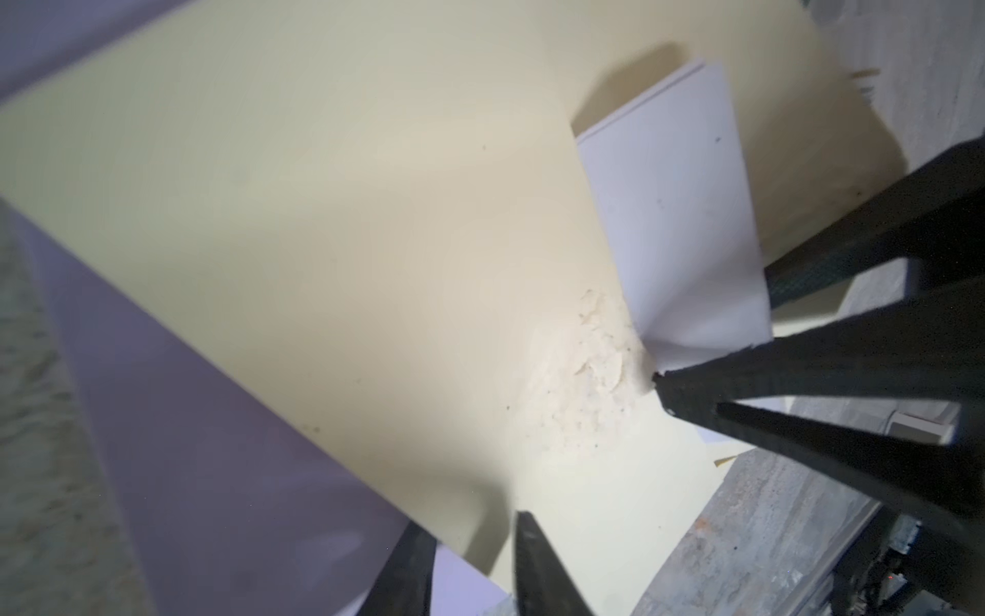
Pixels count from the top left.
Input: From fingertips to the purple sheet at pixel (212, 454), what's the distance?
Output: about 64 millimetres
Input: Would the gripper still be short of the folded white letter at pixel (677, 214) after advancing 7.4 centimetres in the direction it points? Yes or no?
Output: no
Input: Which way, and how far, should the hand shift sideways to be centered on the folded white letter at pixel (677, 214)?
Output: right: 60 millimetres
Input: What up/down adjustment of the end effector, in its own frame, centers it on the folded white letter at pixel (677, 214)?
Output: up: 70 millimetres
